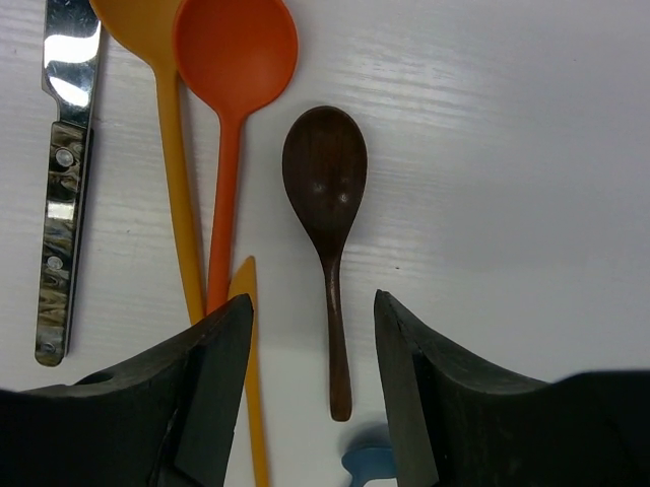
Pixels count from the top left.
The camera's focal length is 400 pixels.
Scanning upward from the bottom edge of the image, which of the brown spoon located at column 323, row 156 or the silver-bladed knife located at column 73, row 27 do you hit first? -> the brown spoon
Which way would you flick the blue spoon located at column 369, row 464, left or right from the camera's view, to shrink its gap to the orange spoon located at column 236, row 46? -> left
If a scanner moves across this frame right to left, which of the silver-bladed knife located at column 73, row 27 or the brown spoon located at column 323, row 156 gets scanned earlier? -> the brown spoon
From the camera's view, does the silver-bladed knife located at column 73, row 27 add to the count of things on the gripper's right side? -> no
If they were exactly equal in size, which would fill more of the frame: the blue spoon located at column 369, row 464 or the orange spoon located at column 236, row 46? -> the orange spoon
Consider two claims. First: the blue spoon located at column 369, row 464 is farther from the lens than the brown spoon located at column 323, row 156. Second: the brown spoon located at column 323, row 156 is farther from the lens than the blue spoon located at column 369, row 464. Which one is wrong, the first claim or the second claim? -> the second claim
